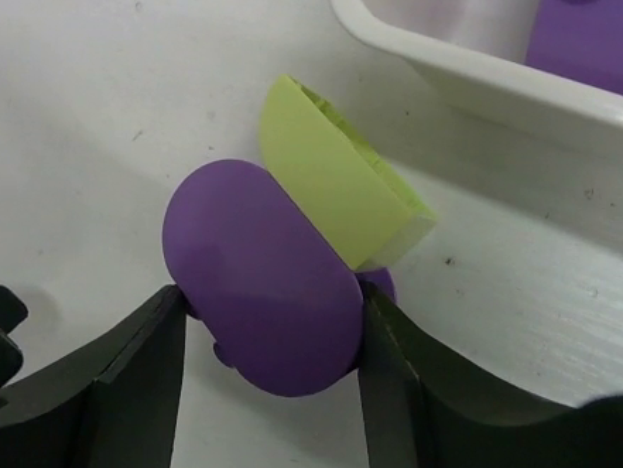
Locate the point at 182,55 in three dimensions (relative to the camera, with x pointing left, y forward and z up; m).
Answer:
(0.042, 0.181, 0.058)

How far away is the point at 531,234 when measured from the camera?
0.466 feet

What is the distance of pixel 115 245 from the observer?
0.188 m

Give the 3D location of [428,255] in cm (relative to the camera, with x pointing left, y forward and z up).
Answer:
(-3.1, 15.1, -0.6)

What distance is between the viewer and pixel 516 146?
144mm

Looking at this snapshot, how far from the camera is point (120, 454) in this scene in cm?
8.6

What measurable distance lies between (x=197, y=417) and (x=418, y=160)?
0.339 ft

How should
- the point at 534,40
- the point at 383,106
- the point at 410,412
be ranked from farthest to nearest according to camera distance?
1. the point at 383,106
2. the point at 534,40
3. the point at 410,412

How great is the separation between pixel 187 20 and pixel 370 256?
0.109 m

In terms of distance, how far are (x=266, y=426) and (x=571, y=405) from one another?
0.083 m

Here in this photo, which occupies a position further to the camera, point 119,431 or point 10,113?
point 10,113

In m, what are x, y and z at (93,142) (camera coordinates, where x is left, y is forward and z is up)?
(0.076, 0.192, 0.032)

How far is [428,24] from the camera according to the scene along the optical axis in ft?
0.451

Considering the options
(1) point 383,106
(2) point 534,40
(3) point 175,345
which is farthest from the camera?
(1) point 383,106

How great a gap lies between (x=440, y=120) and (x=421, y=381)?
0.286ft

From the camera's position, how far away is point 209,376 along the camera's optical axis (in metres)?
0.173

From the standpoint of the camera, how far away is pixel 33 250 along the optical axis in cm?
20.0

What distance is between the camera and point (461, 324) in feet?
0.484

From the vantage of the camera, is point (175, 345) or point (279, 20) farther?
point (279, 20)

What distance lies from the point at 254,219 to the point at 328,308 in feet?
0.089

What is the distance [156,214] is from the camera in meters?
0.182

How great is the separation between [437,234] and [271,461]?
8.2 centimetres

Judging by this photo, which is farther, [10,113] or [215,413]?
[10,113]
